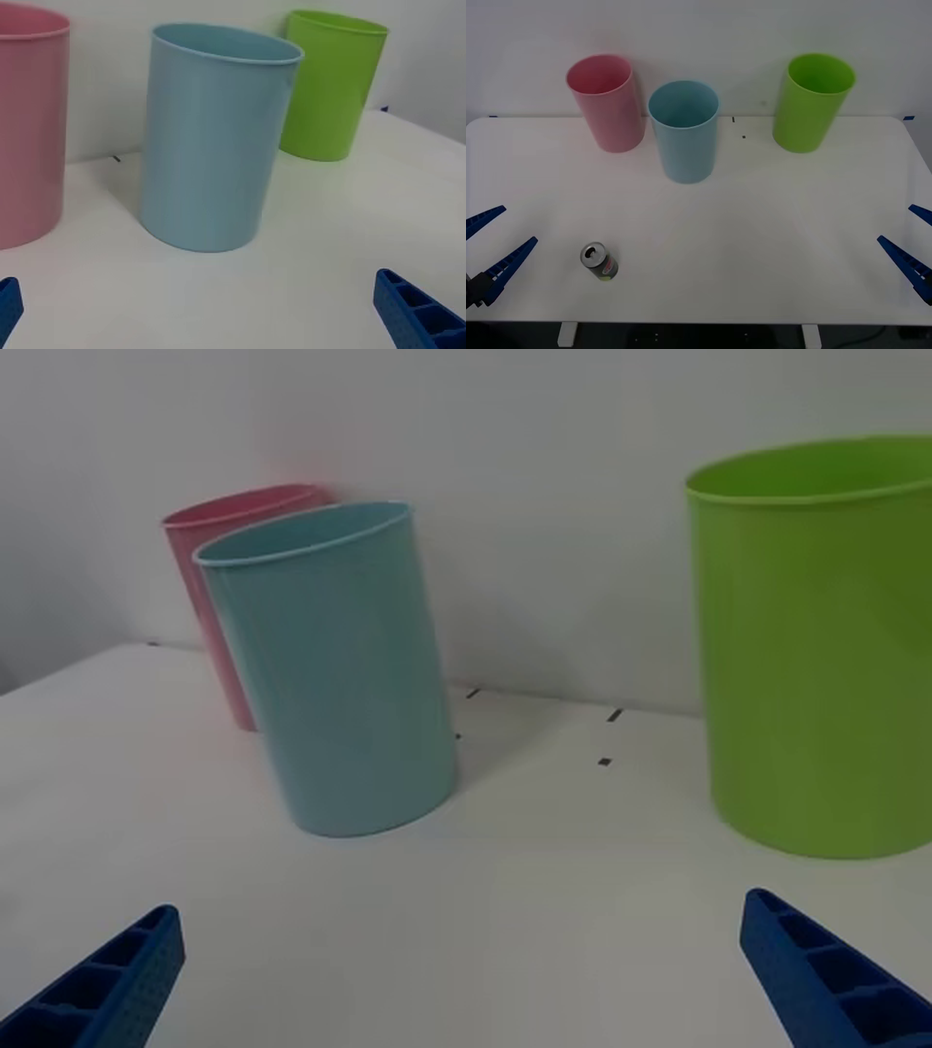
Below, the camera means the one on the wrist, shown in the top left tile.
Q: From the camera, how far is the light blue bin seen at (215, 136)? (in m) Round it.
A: The camera is separated from the light blue bin seen at (215, 136) by 0.47 meters.
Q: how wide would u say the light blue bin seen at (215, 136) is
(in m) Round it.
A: The span of the light blue bin seen at (215, 136) from edge to edge is 0.14 meters.
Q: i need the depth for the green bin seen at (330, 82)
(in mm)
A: Measured from the camera, the green bin seen at (330, 82) is 745 millimeters away.
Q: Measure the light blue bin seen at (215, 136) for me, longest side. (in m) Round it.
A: The longest measurement of the light blue bin seen at (215, 136) is around 0.27 meters.
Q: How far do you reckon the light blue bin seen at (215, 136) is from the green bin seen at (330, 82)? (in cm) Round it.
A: The real-world distance between the light blue bin seen at (215, 136) and the green bin seen at (330, 82) is approximately 35 centimeters.
